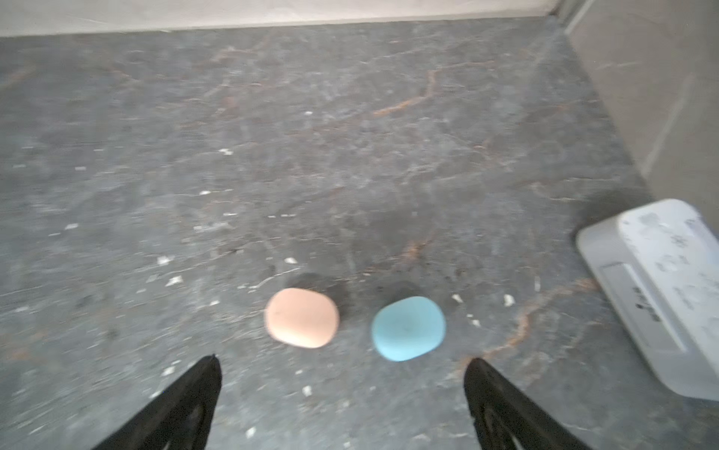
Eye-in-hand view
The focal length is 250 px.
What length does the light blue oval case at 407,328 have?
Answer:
It's about 6.2 cm long.
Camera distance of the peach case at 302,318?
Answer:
It's about 20.5 cm away.
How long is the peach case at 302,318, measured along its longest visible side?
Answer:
Around 6.3 cm, longest side.
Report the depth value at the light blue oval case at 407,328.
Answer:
That's 20.5 cm.
